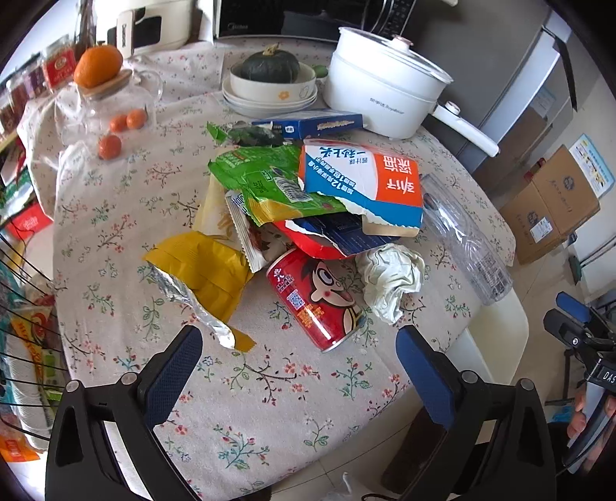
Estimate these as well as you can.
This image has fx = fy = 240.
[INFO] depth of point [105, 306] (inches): 7
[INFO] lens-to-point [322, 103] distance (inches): 16
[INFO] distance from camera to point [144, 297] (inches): 8
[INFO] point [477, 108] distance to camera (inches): 16
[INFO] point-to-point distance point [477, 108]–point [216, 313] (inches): 29
